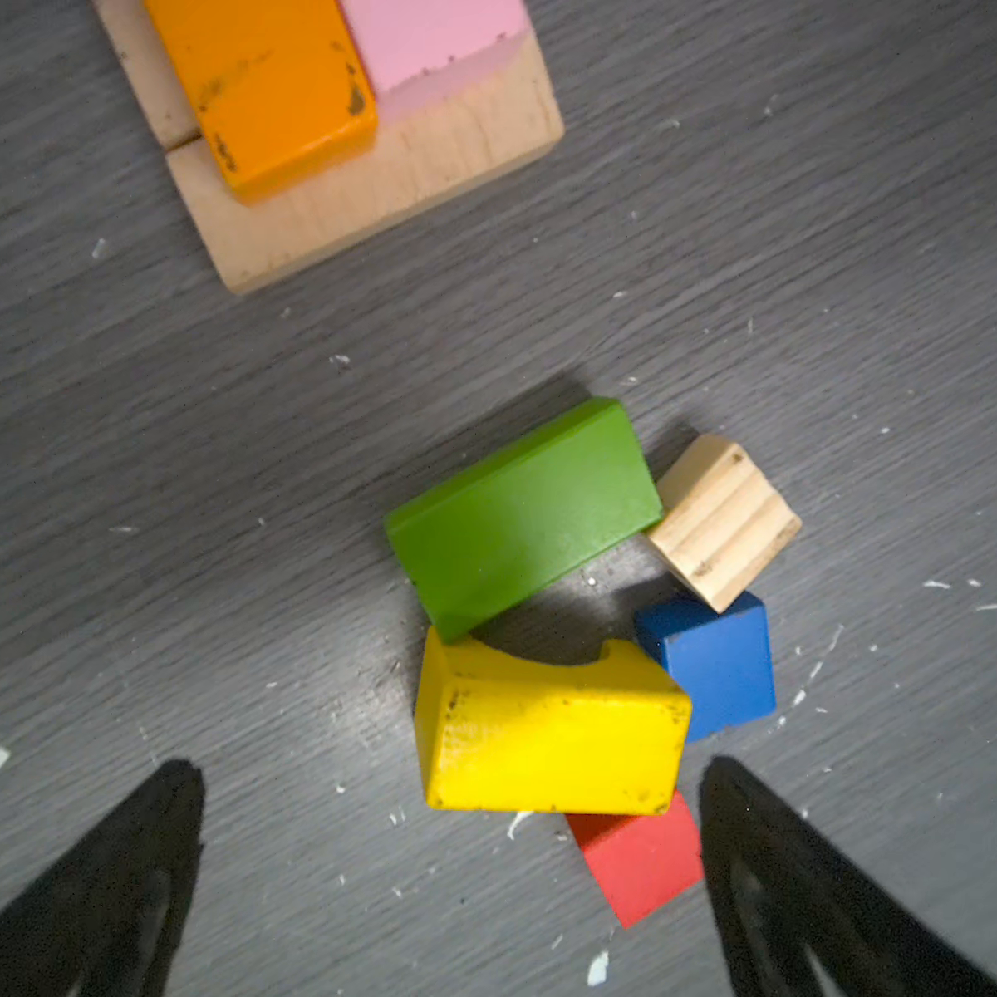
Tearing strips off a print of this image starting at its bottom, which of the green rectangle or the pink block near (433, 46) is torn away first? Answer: the green rectangle
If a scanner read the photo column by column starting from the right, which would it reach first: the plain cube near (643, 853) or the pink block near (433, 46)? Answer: the plain cube
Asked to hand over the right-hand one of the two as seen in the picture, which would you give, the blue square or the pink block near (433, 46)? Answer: the blue square
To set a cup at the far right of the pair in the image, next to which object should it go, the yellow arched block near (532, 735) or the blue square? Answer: the blue square
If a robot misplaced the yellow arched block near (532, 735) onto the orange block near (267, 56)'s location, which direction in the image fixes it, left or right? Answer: right
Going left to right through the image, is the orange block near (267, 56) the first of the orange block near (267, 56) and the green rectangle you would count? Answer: yes
